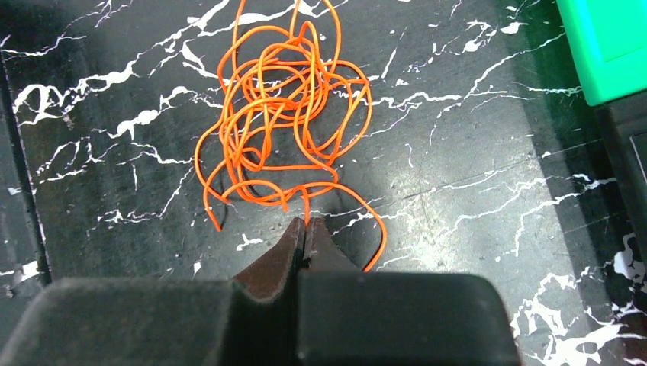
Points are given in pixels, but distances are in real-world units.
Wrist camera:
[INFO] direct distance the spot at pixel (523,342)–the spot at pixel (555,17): 169 mm
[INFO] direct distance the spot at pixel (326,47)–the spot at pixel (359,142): 58 mm
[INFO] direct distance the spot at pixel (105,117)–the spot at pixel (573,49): 257 mm
